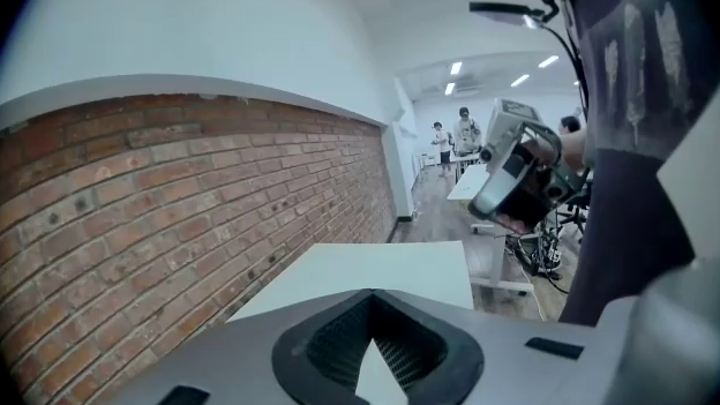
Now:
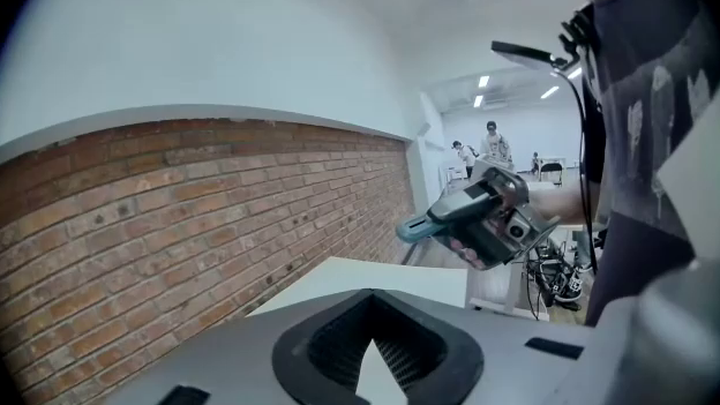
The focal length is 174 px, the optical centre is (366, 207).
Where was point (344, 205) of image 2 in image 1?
[324, 190]
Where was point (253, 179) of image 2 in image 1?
[225, 162]
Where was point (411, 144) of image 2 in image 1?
[386, 130]
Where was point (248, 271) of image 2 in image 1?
[227, 266]
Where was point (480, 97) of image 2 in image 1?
[452, 85]
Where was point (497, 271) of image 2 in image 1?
[478, 247]
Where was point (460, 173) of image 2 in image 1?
[433, 159]
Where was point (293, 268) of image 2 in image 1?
[276, 259]
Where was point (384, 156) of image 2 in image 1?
[361, 140]
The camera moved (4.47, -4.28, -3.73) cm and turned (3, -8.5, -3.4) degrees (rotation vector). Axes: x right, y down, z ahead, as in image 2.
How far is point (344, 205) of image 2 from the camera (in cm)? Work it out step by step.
Match in image 1: (324, 190)
Lens distortion: small
With the camera's turn undone = (324, 190) rotated by (-3, 8.5, 3.4) degrees = (351, 198)
Parallax in x = 351 - 344 = 7 px, too small to triangulate
Depth by eye ≈ 101.7 cm
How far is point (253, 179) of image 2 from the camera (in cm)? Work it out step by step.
Match in image 1: (225, 162)
Lens distortion: too large to triangulate
Depth by eye ≈ 57.5 cm
